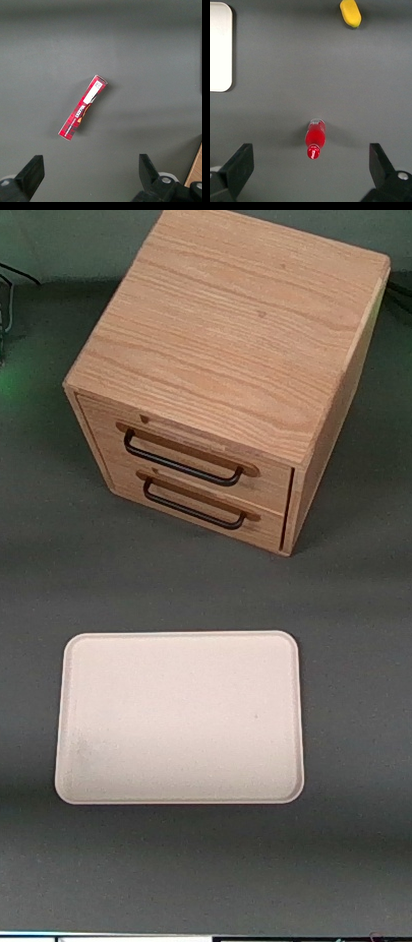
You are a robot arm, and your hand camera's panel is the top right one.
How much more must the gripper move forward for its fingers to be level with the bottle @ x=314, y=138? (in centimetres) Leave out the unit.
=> 31.9
